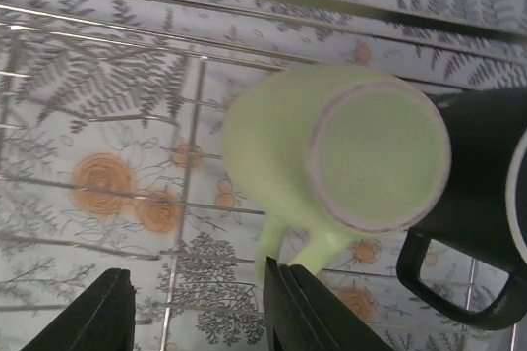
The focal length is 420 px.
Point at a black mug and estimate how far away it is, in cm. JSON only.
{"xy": [525, 209], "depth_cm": 14.9}
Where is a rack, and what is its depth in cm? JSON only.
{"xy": [47, 28], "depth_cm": 26.5}
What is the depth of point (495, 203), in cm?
15.3
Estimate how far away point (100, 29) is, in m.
0.268
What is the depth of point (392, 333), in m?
0.290
